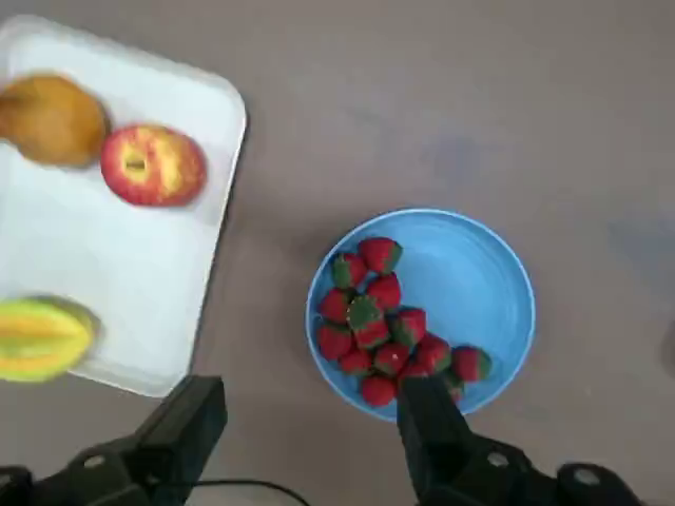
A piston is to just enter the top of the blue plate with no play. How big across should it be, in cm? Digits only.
19.1
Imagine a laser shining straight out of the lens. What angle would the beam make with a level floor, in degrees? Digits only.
79
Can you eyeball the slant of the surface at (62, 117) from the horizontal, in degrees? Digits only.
51
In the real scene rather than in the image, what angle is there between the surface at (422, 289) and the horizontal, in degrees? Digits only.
1
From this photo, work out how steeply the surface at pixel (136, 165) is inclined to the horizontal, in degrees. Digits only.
6
